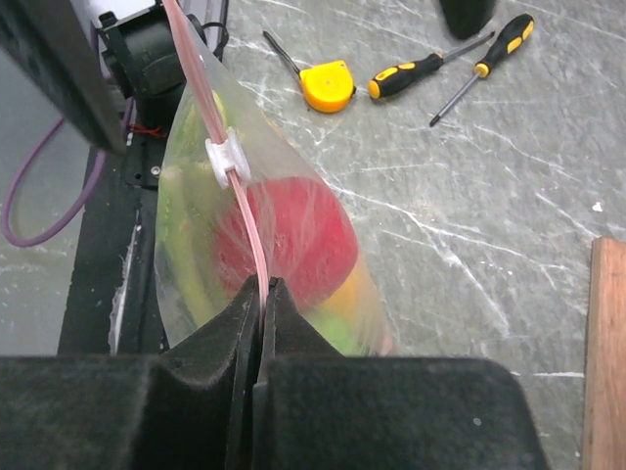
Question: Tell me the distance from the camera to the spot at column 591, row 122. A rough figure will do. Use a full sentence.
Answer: The photo places the spot at column 591, row 122 at a depth of 533 mm.

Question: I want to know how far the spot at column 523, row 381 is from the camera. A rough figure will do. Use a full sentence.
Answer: The camera sees the spot at column 523, row 381 at a depth of 422 mm.

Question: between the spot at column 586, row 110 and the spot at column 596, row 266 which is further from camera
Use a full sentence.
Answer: Given the spot at column 586, row 110 and the spot at column 596, row 266, the farther one from the lens is the spot at column 586, row 110.

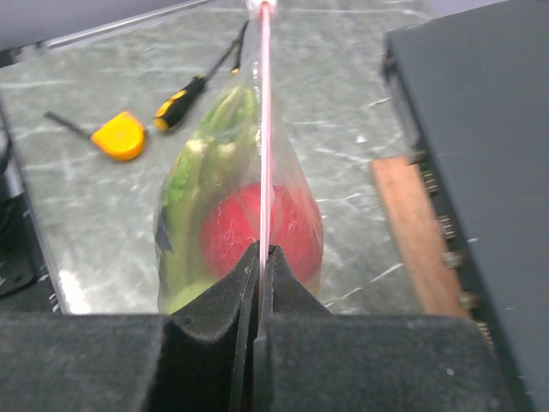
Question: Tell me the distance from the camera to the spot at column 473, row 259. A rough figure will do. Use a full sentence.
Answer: The photo places the spot at column 473, row 259 at a depth of 194 mm.

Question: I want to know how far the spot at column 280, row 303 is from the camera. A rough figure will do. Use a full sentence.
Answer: The camera sees the spot at column 280, row 303 at a depth of 85 mm.

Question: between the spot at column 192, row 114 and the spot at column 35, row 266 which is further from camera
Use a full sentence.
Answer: Given the spot at column 192, row 114 and the spot at column 35, row 266, the farther one from the lens is the spot at column 192, row 114.

